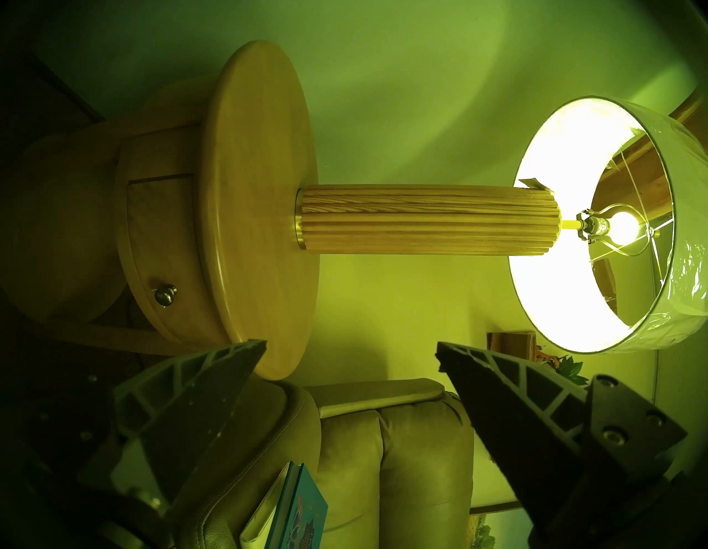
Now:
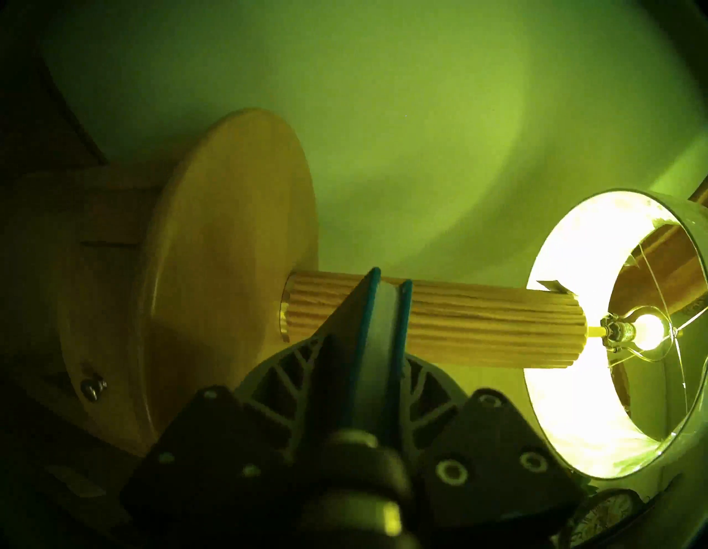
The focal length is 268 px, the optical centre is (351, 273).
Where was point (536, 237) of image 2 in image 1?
[523, 140]
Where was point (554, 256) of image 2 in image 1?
[537, 158]
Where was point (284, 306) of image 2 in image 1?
[298, 218]
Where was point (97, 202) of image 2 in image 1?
[133, 146]
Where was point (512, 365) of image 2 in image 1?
[495, 253]
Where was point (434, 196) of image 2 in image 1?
[423, 102]
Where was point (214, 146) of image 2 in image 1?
[234, 82]
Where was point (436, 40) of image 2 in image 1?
out of view
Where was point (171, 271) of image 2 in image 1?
[224, 189]
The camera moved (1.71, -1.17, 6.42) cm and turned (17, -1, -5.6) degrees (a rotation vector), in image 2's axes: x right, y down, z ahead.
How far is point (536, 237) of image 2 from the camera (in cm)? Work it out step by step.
Match in image 1: (523, 140)
Lens distortion: too large to triangulate
Depth by eye ≈ 72.7 cm
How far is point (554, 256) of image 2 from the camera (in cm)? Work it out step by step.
Match in image 1: (537, 158)
Lens distortion: too large to triangulate
Depth by eye ≈ 52.5 cm
